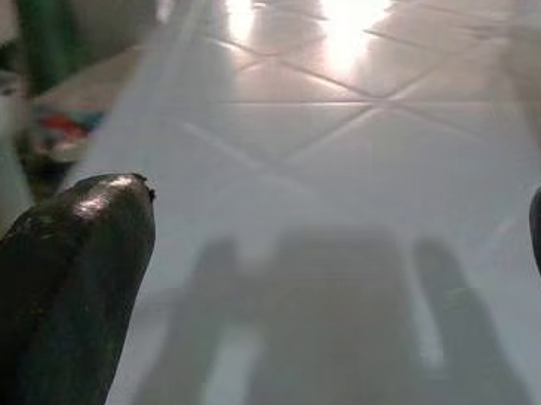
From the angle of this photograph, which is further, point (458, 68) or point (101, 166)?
point (458, 68)

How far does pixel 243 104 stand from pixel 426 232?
165 millimetres

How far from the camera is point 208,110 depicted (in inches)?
14.49

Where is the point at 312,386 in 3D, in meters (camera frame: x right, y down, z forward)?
(0.013, 0.056, 0.188)

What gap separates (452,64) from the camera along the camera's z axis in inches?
17.14

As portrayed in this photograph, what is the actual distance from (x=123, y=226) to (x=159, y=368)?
0.12 meters

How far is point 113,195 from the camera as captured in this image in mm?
90

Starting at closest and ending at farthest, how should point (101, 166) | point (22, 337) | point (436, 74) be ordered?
point (22, 337)
point (101, 166)
point (436, 74)

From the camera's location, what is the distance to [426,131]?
1.107 feet

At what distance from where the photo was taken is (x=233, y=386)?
189mm

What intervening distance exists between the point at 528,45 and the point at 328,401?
1.295 ft

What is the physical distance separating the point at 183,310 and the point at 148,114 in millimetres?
179

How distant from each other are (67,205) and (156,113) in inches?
11.54

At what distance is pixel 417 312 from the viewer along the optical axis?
0.21 meters

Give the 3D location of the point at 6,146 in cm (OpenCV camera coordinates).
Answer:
(-46.1, -10.0, 108.3)

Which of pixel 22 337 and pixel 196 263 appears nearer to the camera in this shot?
pixel 22 337

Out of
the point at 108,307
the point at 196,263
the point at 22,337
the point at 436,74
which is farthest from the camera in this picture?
the point at 436,74

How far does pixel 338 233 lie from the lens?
0.26m

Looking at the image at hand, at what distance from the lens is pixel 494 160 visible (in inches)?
12.04

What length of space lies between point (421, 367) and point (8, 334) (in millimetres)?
155

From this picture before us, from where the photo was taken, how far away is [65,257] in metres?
0.07

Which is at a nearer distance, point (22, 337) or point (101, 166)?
point (22, 337)

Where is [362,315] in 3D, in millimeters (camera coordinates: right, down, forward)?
(33, 39, 214)
